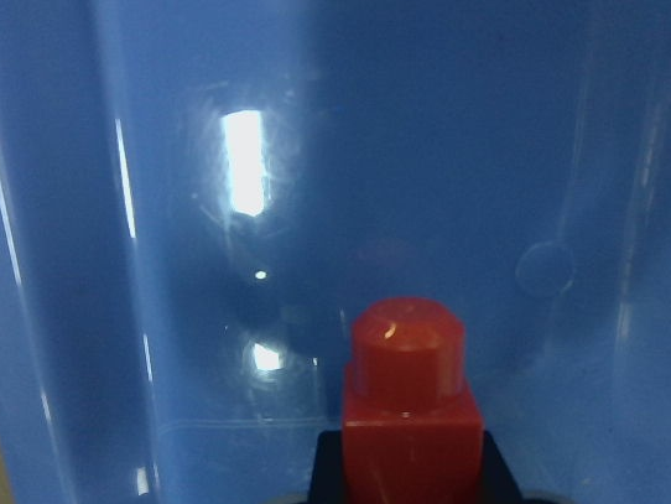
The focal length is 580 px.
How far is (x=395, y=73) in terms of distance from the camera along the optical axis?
5.90 inches

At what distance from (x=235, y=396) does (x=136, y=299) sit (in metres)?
0.044

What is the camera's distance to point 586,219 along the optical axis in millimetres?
167

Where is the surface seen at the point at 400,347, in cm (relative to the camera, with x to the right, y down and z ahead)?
(1.5, 2.1, 12.9)

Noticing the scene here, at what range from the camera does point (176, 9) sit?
14.3 cm

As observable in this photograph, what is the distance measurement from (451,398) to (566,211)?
0.069 m

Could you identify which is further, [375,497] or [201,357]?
[201,357]

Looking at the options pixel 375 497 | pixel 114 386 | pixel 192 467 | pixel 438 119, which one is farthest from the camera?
pixel 192 467

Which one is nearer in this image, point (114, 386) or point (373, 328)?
point (373, 328)

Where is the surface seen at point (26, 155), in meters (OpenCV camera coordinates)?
(-0.071, -0.022, 0.138)

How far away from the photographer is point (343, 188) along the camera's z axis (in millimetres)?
162

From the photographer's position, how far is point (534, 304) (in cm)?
17.7

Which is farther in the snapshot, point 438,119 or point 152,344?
point 152,344

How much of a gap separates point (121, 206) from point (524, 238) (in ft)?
0.376

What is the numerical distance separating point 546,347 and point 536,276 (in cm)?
2.6

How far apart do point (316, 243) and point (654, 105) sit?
101mm

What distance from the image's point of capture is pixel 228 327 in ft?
0.582

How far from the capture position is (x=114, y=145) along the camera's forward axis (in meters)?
0.155

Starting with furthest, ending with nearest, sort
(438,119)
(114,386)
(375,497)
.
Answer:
1. (114,386)
2. (438,119)
3. (375,497)

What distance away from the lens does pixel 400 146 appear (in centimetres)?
15.7

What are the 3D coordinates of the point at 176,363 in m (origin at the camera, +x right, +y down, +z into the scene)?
(-0.049, 0.035, 0.182)

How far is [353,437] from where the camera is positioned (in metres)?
0.129

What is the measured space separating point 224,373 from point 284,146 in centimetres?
7.5
